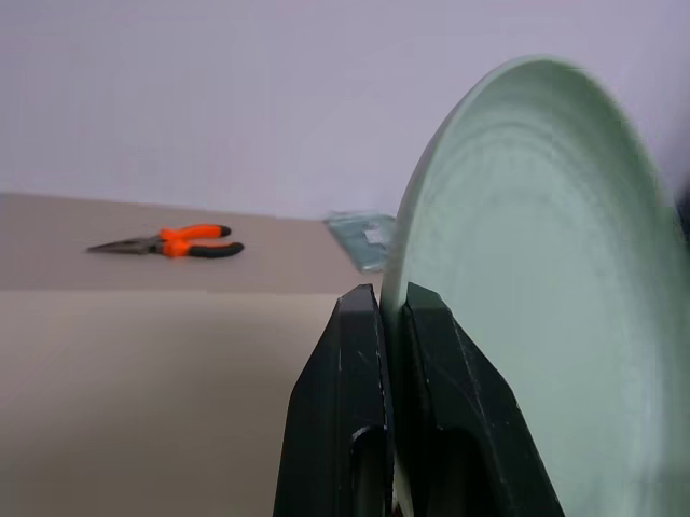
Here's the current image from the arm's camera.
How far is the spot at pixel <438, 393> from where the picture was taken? Around 6.4 centimeters
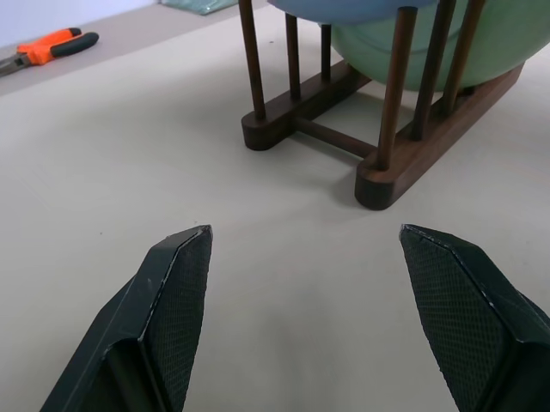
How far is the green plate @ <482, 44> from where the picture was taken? Around 18.7 centimeters
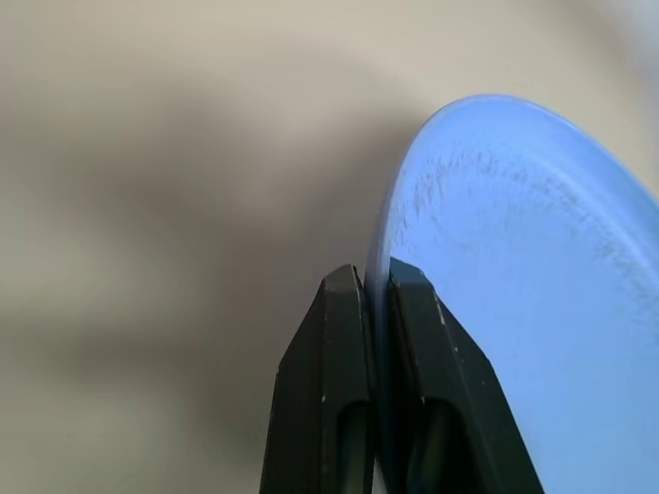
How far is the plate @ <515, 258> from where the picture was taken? Around 15.1 centimeters
